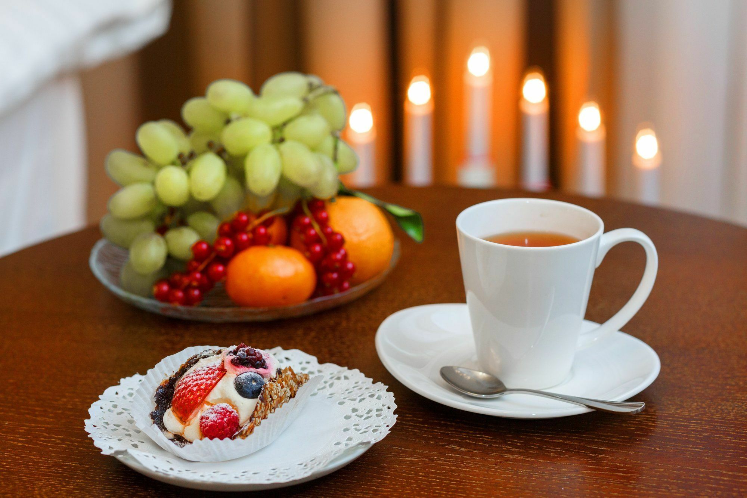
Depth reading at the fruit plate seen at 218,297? It's about 78 cm away.
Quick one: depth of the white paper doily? The depth is 56 cm.
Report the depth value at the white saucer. The white saucer sits about 69 cm away.
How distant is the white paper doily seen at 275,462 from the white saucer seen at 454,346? Just about 18 cm.
